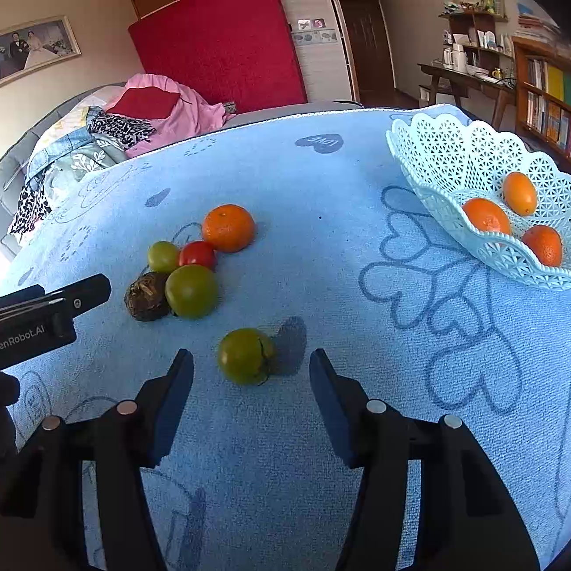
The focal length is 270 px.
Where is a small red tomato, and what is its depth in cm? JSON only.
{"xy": [199, 252], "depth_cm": 18.8}
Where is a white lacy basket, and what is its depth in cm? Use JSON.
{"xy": [450, 163], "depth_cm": 18.2}
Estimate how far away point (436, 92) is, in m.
1.510
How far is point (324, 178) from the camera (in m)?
0.240
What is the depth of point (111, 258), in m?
0.252
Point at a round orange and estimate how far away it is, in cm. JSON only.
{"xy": [229, 225], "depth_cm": 19.0}
